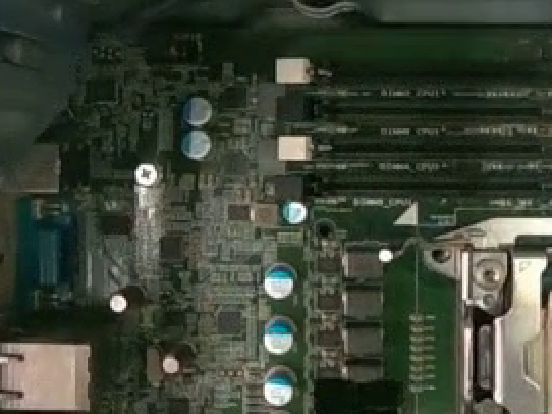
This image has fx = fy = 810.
Q1. Range to the spot at 290,100?
A1. It's 21.0 centimetres away.

Q2. Range to the spot at 186,68?
A2. It's 22.7 centimetres away.

Q3. Range to the spot at 190,370?
A3. It's 23.4 centimetres away.

Q4. Range to the spot at 100,394?
A4. It's 23.6 centimetres away.

Q5. Range to the spot at 143,35?
A5. It's 22.5 centimetres away.

Q6. Range to the spot at 320,49?
A6. It's 22.2 centimetres away.

Q7. How distant is the spot at 186,68 from the spot at 190,370?
A7. I get 8.4 centimetres.

